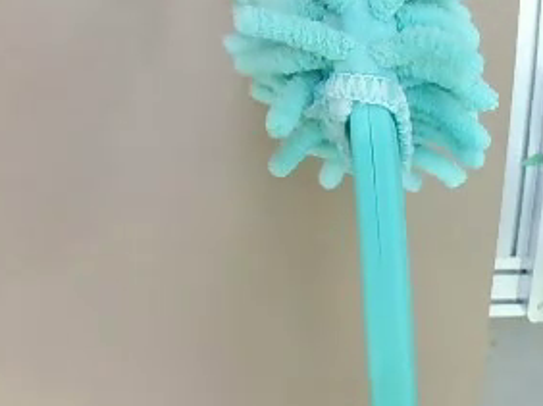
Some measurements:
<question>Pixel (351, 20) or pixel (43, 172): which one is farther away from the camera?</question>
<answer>Pixel (43, 172).</answer>
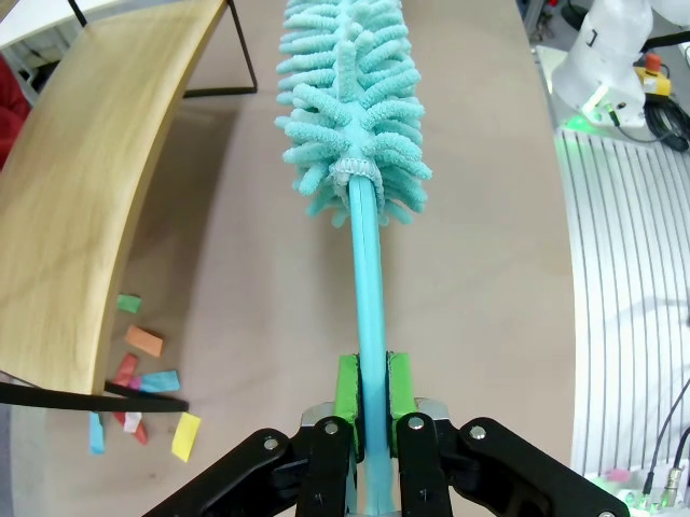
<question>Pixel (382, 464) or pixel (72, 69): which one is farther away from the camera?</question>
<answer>Pixel (72, 69).</answer>
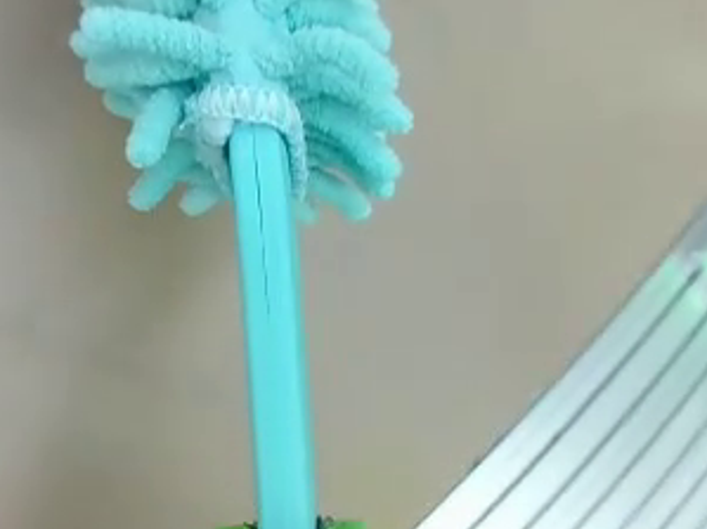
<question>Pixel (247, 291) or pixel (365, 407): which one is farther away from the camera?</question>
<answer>Pixel (365, 407).</answer>
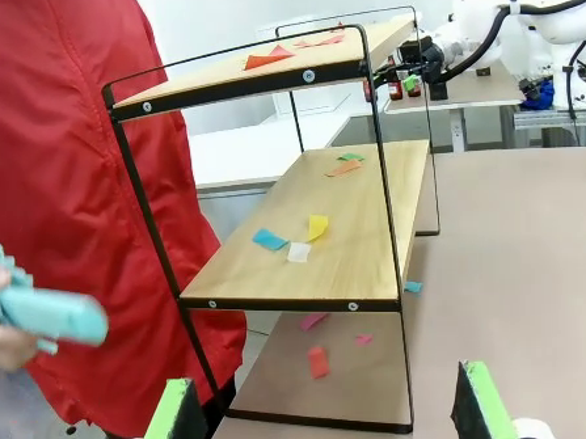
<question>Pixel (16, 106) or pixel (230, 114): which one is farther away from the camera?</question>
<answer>Pixel (230, 114).</answer>
